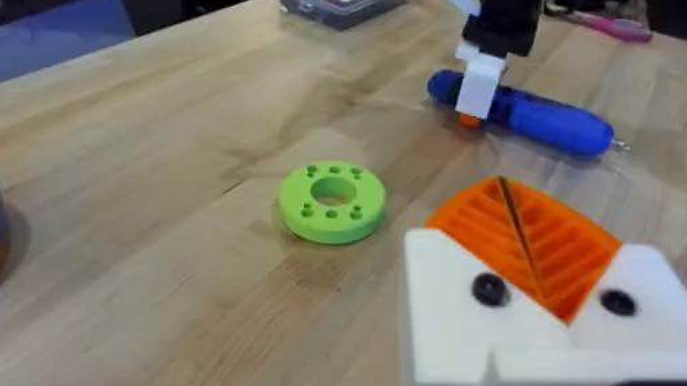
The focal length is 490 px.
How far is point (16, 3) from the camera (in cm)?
138.8
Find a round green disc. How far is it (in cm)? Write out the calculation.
Pixel: (332, 190)
Opposite edges: (278, 202), (385, 202)
Size in pixels = 385 − 278 = 107 px
Actual size ≈ 8.6 cm
Depth = focal length × actual size ÷ size in pixels = 490 × 8.6 ÷ 107 = 39.4 cm
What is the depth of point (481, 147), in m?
0.516
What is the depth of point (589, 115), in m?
0.502
